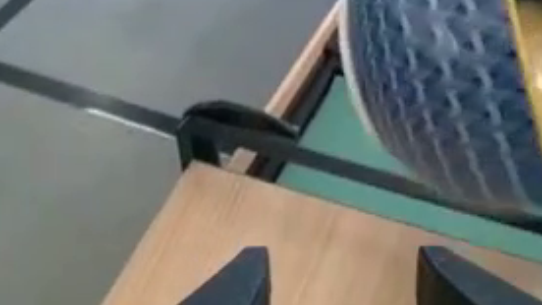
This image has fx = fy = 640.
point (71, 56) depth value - 187 cm.
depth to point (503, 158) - 18 cm.
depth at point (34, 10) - 203 cm.
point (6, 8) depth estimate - 204 cm.
